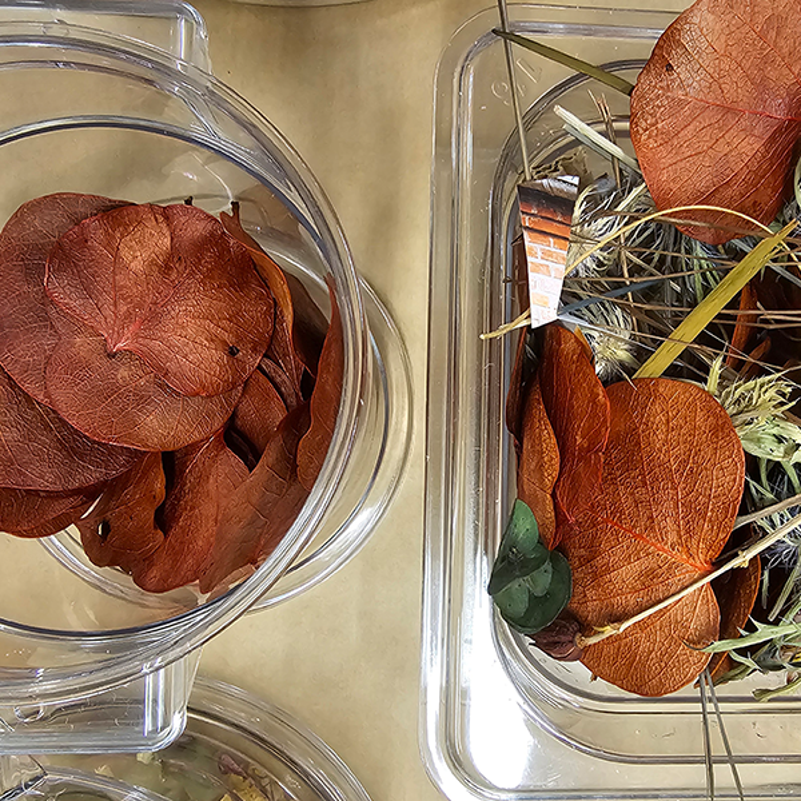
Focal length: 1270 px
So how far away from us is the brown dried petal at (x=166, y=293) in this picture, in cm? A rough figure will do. approx. 32 cm
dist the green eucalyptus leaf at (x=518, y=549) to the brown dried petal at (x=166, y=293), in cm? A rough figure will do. approx. 11 cm
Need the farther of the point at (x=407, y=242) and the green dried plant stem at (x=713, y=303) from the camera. the point at (x=407, y=242)
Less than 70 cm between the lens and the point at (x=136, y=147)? yes
